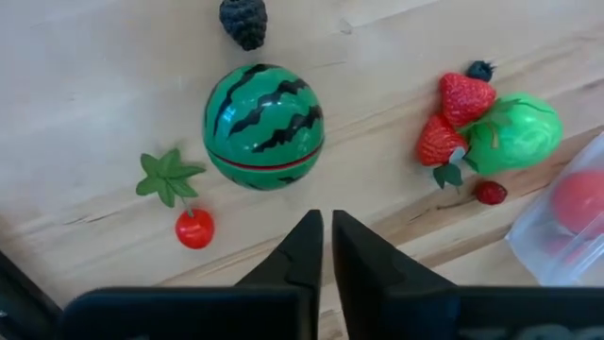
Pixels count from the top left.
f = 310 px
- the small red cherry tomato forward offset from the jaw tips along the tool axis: 71 millimeters
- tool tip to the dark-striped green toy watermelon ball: 52 millimeters
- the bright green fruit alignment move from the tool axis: right: 121 millimeters, up: 15 millimeters
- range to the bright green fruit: 188 millimeters
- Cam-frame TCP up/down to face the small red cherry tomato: down
